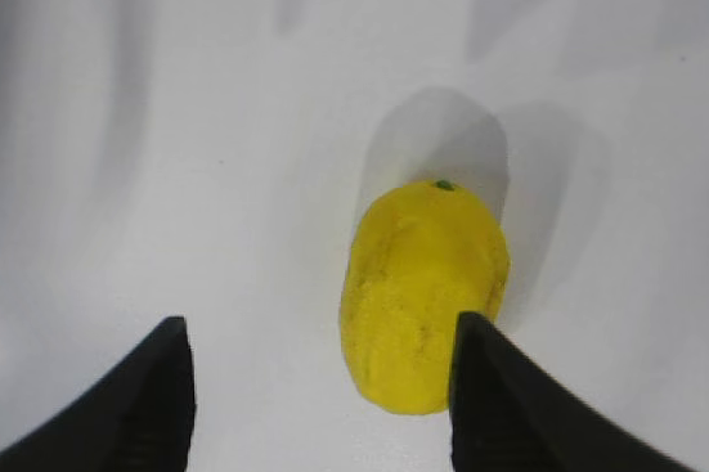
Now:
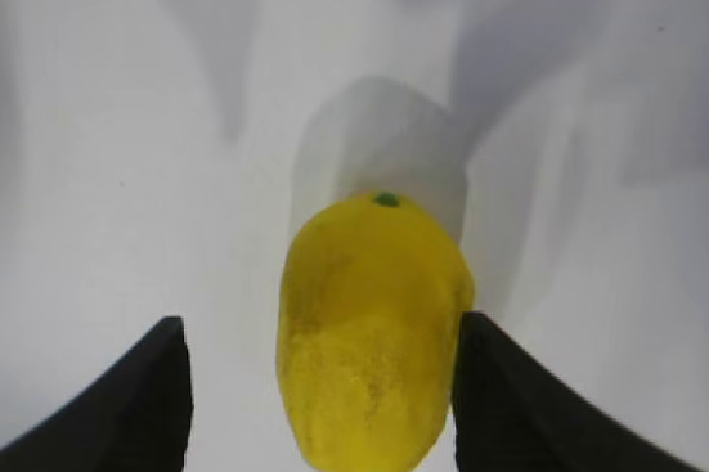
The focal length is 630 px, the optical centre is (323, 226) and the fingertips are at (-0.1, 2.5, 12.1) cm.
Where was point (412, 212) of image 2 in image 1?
[463, 195]
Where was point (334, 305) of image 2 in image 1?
[397, 261]
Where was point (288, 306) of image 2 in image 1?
[358, 263]
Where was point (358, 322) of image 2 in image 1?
[415, 276]
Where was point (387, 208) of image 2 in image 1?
[444, 191]
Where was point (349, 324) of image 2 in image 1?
[408, 277]
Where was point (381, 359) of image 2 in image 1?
[432, 307]
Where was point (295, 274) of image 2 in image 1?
[365, 237]
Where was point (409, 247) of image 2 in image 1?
[460, 221]
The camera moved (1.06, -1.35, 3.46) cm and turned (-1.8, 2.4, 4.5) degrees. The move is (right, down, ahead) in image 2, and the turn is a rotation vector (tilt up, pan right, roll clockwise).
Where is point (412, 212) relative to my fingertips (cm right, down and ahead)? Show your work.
Match in image 1: (463, 195)
Lens distortion: small
Without the rotation = (463, 195) rotated by (1.8, -2.4, -4.5) degrees = (432, 166)
Disparity in y = 166 − 212 = -46 px
Pixels from centre = 166 − 226 = -60 px
Depth = (focal length × move down − pixels from centre × move ahead) / disparity = (630 × (-1.35) − (-60) × 3.46) / (-46) = (-850.5 − (-207.6)) / (-46) = -642.9 / (-46) = 14.0 cm
Right of the camera = (x − centre x) × depth / focal length = (412 − 323) × 14.0 / 630 = 2.0 cm
Down from the camera = (y − centre y) × depth / focal length = (212 − 226) × 14.0 / 630 = -0.3 cm
From the fingertips = (right, down, depth) − fingertips = (2.0, -0.3, 14.0) − (-0.1, 2.5, 12.1) = (2.1, -2.8, 1.9) cm
Between the fingers? no
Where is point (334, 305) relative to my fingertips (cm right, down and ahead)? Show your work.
Match in image 1: (397, 261)
Lens distortion: small
Without the rotation = (397, 261) rotated by (1.8, -2.4, -4.5) degrees = (372, 236)
Disparity in y = 236 − 305 = -69 px
Pixels from centre = 236 − 226 = 10 px
Depth = (focal length × move down − pixels from centre × move ahead) / disparity = (630 × (-1.35) − 10 × 3.46) / (-69) = (-850.5 − 34.6) / (-69) = -885.1 / (-69) = 12.8 cm
Right of the camera = (x − centre x) × depth / focal length = (334 − 323) × 12.8 / 630 = 0.2 cm
Down from the camera = (y − centre y) × depth / focal length = (305 − 226) × 12.8 / 630 = 1.6 cm
From the fingertips = (right, down, depth) − fingertips = (0.2, 1.6, 12.8) − (-0.1, 2.5, 12.1) = (0.3, -0.9, 0.7) cm
Between the fingers? maybe
